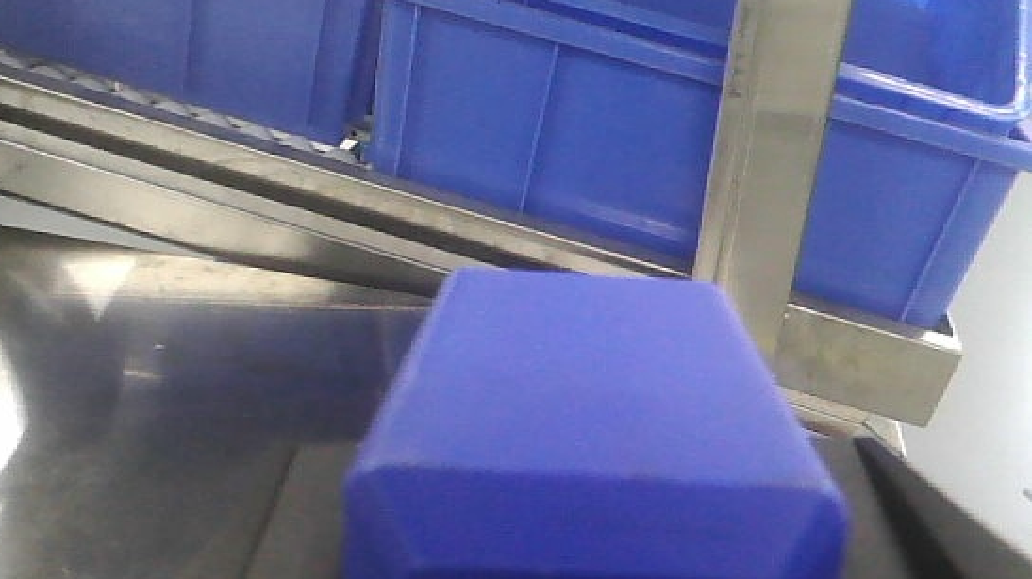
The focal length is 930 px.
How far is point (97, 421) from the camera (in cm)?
49.6
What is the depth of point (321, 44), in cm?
72.8
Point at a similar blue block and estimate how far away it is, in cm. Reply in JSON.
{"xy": [595, 508], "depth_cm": 7.3}
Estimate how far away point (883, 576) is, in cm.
8.7
